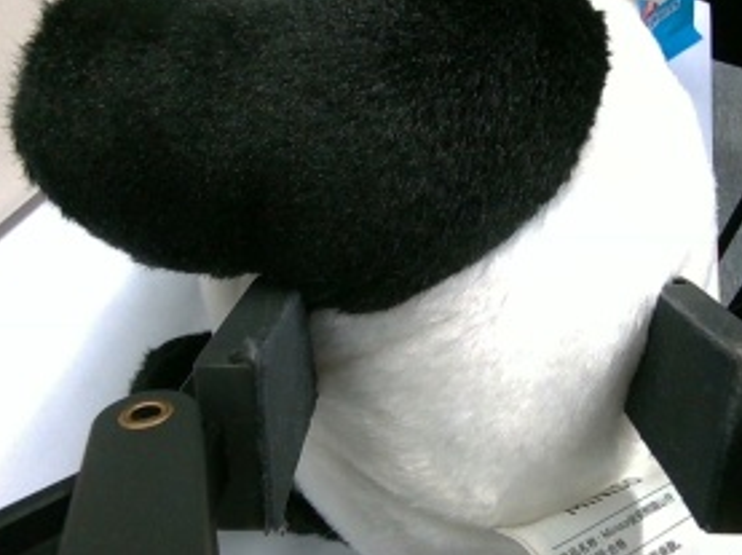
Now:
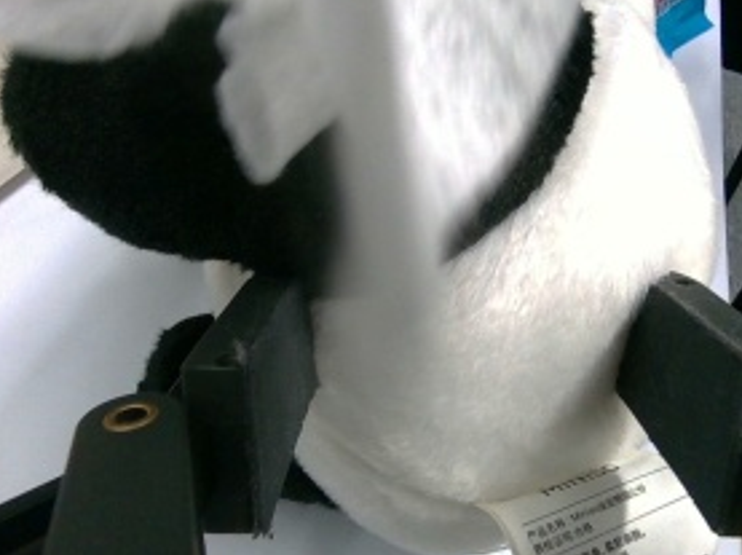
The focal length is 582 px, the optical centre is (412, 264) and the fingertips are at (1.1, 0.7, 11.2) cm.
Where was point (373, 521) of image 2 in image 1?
[381, 551]
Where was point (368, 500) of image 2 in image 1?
[377, 526]
